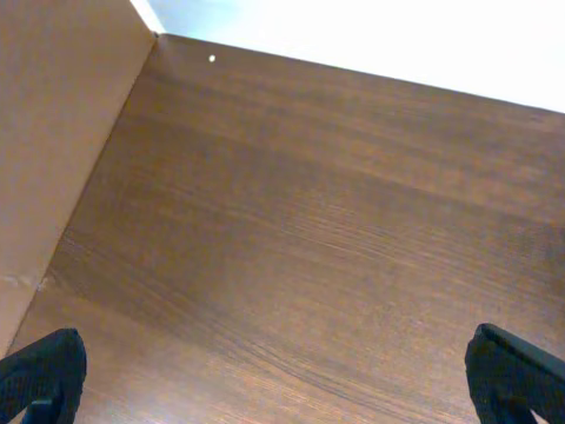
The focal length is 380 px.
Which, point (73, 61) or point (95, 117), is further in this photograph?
point (95, 117)

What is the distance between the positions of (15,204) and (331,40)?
45.4 cm

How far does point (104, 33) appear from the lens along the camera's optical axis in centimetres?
52.4

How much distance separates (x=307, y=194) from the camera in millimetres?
509

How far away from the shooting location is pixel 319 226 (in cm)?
49.5

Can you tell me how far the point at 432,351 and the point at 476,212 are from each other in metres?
0.17

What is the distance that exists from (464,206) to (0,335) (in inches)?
24.63

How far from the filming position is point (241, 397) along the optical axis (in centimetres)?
45.3

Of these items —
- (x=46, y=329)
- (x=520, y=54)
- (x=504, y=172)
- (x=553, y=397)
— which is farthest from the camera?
(x=46, y=329)

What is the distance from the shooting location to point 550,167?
0.47 meters

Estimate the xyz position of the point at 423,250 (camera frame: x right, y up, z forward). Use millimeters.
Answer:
(171, -47, 465)

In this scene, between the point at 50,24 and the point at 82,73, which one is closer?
the point at 50,24

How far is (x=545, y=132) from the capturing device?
0.48m

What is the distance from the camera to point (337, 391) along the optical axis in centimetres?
43.7

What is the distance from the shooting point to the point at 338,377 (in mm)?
441

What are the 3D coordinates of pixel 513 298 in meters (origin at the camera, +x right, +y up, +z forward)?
(0.264, -0.099, 0.433)

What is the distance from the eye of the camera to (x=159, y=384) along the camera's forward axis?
47.3cm

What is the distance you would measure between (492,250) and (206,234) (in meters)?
0.36

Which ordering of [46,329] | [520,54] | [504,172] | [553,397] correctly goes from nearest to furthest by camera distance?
[553,397]
[520,54]
[504,172]
[46,329]

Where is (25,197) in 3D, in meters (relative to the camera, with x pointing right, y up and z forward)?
(-0.325, 0.019, 0.480)

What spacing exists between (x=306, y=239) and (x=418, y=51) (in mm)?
272

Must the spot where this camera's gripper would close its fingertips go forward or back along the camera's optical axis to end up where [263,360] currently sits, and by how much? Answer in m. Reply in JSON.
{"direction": "forward", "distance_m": 0.365}

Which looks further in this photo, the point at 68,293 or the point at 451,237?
the point at 68,293

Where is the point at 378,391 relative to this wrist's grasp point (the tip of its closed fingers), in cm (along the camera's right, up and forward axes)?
(10.9, -16.9, 33.4)

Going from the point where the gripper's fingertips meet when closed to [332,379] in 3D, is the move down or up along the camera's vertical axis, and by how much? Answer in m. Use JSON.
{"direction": "down", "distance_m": 0.160}

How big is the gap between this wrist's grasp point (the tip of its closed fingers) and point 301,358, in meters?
0.39

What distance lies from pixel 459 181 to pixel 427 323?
0.18m
